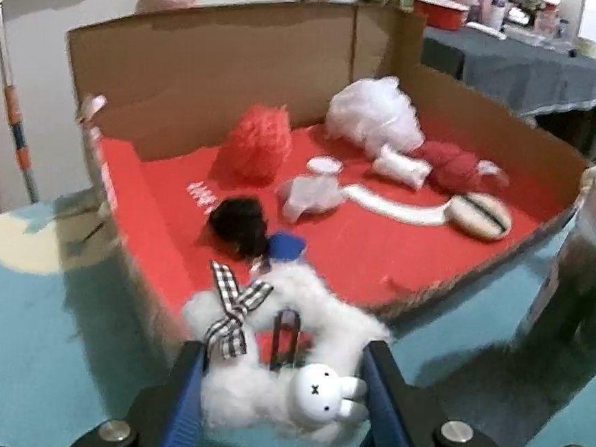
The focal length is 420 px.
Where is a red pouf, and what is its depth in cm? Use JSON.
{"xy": [254, 151], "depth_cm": 32.1}
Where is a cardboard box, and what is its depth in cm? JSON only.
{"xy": [178, 77], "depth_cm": 33.4}
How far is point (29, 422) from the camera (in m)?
0.17
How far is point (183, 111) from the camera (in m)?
0.35
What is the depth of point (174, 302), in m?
0.21
